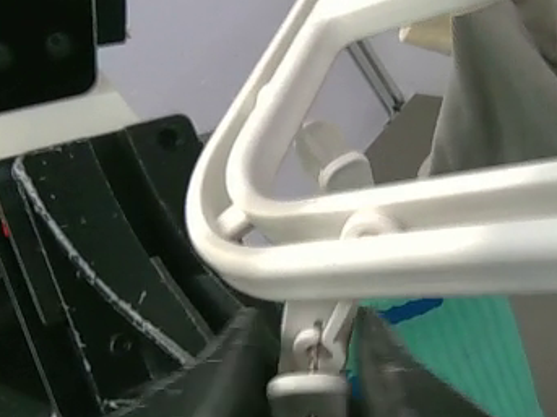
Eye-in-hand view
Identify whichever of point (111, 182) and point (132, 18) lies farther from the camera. Point (132, 18).
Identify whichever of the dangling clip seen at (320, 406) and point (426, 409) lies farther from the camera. The dangling clip seen at (320, 406).
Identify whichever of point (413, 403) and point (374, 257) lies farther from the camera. Point (374, 257).
